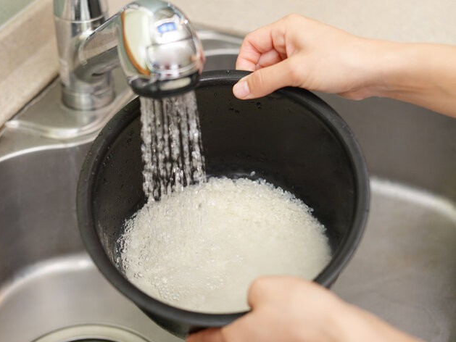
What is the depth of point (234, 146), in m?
0.618
